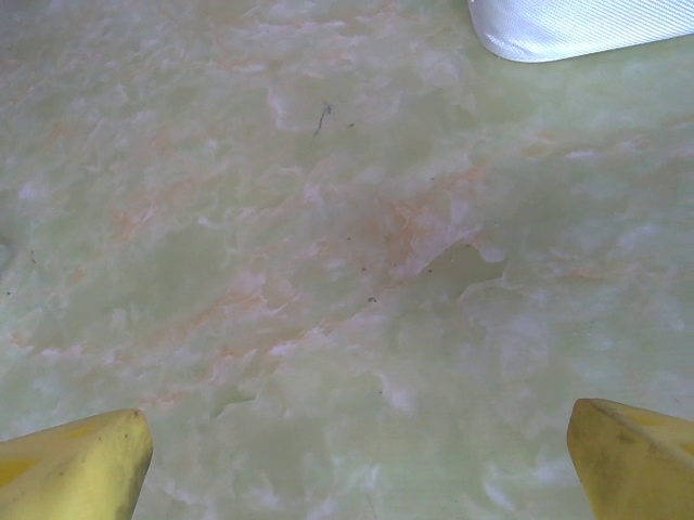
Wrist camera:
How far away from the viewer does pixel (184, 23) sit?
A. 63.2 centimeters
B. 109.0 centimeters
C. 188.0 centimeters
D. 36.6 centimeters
D. 36.6 centimeters
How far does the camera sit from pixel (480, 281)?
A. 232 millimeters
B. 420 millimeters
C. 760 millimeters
A. 232 millimeters
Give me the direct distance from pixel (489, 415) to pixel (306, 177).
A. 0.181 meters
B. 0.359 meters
A. 0.181 meters
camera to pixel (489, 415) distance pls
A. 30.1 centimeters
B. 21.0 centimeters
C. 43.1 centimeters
B. 21.0 centimeters
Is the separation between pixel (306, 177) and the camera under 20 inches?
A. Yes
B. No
A. Yes
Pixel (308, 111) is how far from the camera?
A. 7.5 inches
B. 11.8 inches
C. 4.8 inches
B. 11.8 inches
